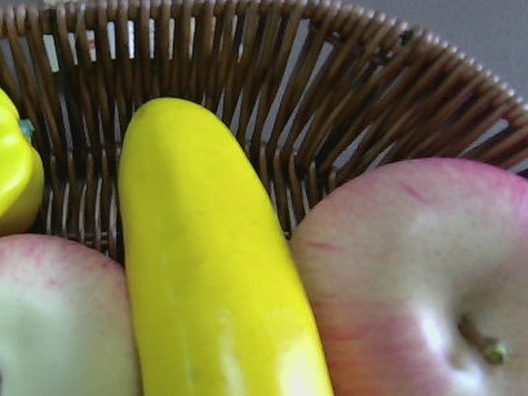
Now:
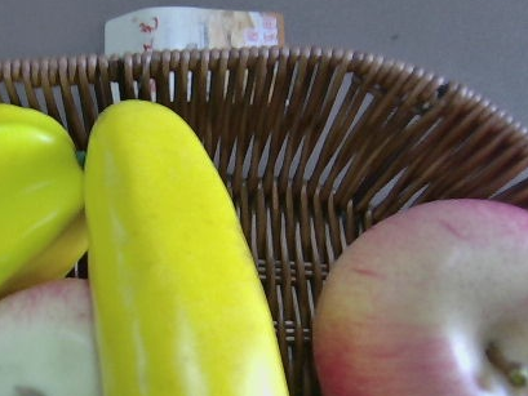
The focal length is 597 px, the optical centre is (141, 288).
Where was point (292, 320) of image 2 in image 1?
hidden
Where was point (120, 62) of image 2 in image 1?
[52, 12]
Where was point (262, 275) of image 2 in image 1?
hidden
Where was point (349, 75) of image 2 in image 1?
[305, 22]
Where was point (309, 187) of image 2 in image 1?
[267, 149]
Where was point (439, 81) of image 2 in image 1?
[402, 27]
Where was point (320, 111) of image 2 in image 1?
[276, 64]
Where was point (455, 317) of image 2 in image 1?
[421, 291]
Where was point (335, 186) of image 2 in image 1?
[295, 147]
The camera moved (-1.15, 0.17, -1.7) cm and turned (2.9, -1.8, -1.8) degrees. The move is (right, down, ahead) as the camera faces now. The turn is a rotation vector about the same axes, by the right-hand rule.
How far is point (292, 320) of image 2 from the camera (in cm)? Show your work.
In image 1: hidden, so can't triangulate
Depth ≈ 22.6 cm
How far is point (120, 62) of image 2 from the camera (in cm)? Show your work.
In image 1: (52, 12)
Lens distortion: small
Without the rotation = (52, 12) rotated by (-2.9, 1.8, 1.8) degrees = (81, 47)
Disparity in x = 81 − 120 = -39 px
Pixels from centre = 81 − 141 = -60 px
Depth = (focal length × move right − pixels from centre × move ahead) / disparity = (597 × (-1.15) − (-60) × (-1.7)) / (-39) = (-686.55 − 102) / (-39) = -788.55 / (-39) = 20.2 cm
